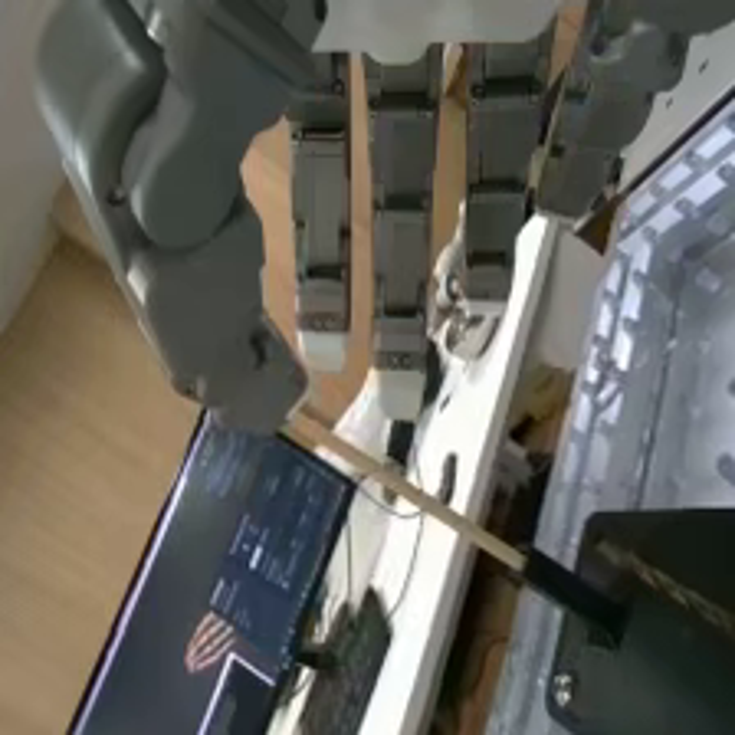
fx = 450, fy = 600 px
Query: What's the distance from my viewpoint to the chopstick near <431, 503>? [feet]
Result: About 0.6 feet
Query: So how far away from us is pixel <201, 559> in this picture? [feet]
Result: About 2.8 feet
Query: Please tell me the depth of pixel <24, 264> as seen from the camera. [feet]
Result: About 7.9 feet
Query: what is distance of pixel <44, 313> to the camera
[feet]
Result: About 8.2 feet
Query: What is the distance between the camera and pixel <8, 516>? [feet]
Result: About 7.6 feet
Query: What's farther from the viewpoint: pixel <523, 257> or pixel <47, 602>?
Result: Pixel <47, 602>
Query: In three-dimensional space, how far apart are the chopstick near <431, 503> and pixel <201, 559>? [feet]
Result: About 2.6 feet
